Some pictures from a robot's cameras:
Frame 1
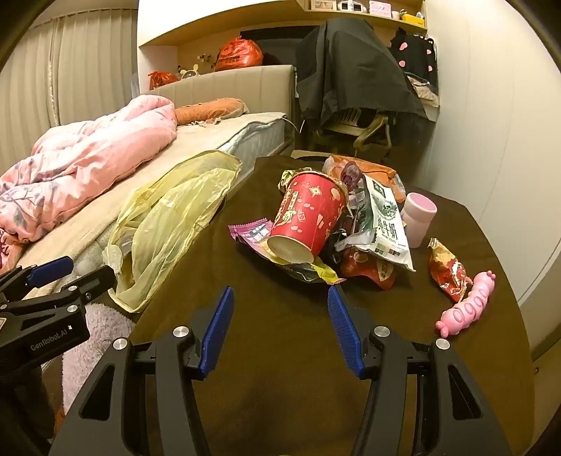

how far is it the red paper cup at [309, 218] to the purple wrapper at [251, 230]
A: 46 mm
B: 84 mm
B
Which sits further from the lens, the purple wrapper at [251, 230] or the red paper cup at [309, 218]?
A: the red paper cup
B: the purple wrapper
B
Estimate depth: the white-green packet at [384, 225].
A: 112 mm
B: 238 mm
B
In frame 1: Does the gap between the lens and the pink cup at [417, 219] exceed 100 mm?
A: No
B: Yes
B
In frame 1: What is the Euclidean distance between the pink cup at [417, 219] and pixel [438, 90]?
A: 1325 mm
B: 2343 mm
A
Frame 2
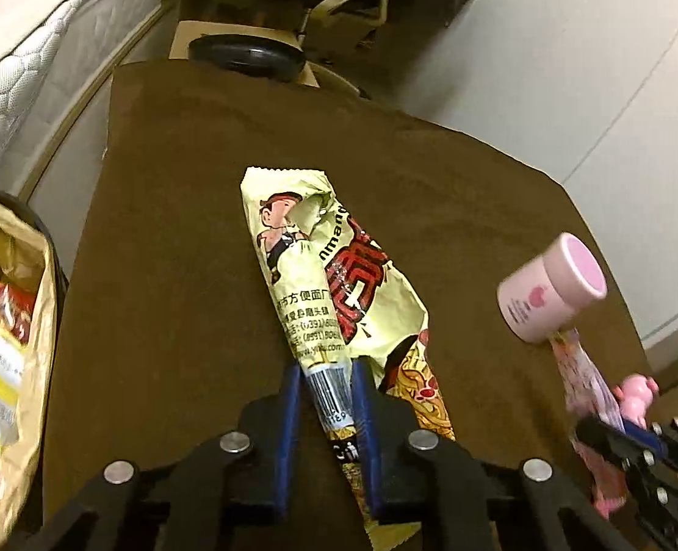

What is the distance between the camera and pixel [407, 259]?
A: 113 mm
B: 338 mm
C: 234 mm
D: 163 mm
C
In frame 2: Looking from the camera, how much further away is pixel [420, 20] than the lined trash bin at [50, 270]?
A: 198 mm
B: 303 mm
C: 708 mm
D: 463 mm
C
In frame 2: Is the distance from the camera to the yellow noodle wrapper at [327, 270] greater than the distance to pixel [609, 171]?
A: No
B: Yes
A
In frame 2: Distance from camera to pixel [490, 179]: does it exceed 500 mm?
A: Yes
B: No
B
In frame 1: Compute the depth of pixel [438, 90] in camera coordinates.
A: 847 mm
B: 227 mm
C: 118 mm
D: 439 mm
A
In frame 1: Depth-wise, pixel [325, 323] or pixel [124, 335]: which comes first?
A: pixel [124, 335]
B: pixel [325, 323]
B
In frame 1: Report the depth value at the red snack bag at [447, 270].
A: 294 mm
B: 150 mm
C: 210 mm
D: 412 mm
C
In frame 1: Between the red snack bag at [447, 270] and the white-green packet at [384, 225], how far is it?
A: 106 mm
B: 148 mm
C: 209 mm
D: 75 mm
A
